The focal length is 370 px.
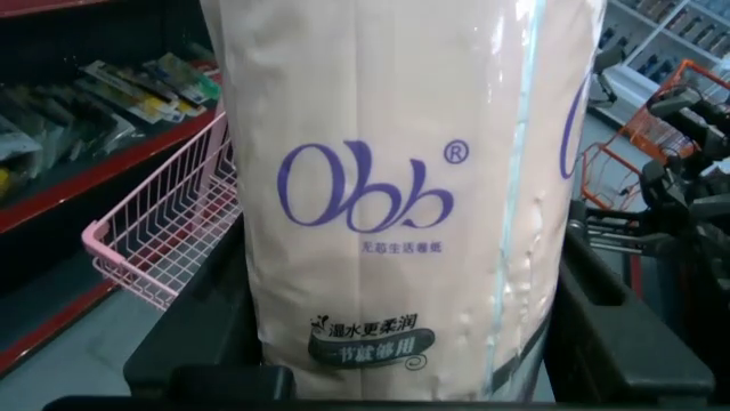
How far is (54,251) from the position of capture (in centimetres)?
109.3

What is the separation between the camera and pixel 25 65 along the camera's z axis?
908mm

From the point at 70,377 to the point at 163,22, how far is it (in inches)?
42.41

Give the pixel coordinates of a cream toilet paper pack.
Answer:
(398, 206)

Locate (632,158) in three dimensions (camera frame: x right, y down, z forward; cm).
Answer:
(207.1, -36.4, 279.9)

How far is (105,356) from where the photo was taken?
3.568 ft

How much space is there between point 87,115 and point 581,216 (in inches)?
68.05

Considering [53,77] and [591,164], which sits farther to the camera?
[591,164]

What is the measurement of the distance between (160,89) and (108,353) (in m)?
0.785

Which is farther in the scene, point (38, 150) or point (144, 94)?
point (144, 94)

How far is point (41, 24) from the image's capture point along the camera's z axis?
90.5 cm

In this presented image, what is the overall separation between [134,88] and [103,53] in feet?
0.444

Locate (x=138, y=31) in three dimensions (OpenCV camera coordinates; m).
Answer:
(-0.663, -0.526, 1.123)

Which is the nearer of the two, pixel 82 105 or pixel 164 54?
pixel 82 105

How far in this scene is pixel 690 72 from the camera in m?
2.347

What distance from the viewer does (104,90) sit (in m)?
1.008

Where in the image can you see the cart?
(171, 223)

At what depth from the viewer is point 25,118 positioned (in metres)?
0.832

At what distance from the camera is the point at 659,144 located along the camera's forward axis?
2.365 metres
